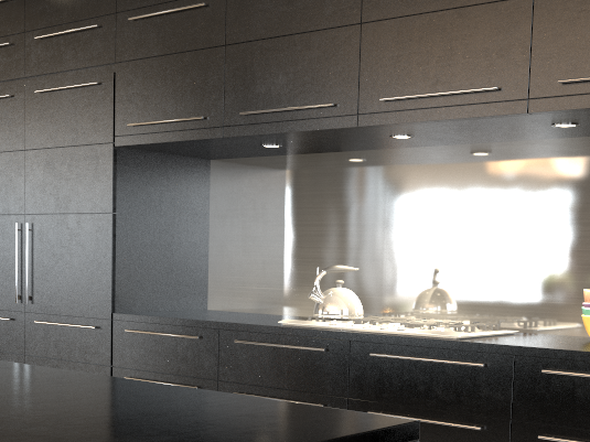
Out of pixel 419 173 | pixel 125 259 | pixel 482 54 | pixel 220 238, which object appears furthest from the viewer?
pixel 220 238

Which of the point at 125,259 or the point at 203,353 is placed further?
the point at 125,259

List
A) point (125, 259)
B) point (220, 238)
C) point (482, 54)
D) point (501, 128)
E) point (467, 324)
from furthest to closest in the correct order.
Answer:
1. point (220, 238)
2. point (125, 259)
3. point (467, 324)
4. point (501, 128)
5. point (482, 54)

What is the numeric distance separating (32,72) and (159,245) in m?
1.15

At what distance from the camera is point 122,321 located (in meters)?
4.76

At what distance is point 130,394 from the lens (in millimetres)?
1706

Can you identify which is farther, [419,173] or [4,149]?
[4,149]

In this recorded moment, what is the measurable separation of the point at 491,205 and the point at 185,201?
1690mm

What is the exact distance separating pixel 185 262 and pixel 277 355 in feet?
4.06

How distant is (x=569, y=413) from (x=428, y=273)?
1.28 metres

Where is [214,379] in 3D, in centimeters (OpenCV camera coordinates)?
(-37, 72, 439)

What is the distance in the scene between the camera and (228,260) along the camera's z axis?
5.27 meters

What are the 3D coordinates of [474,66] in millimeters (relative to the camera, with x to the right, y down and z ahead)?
(647, -548, 3659)

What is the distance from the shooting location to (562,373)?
335cm

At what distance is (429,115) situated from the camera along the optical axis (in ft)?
12.3

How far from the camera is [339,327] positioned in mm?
4073

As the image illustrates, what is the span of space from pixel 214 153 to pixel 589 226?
1937 mm

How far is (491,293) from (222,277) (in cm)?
160

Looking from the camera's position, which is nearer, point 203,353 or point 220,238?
point 203,353

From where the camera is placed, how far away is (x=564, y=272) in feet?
13.5

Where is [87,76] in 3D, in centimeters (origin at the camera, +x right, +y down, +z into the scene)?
(-104, -71, 498)

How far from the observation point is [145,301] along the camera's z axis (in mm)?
4979

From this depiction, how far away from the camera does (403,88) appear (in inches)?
151
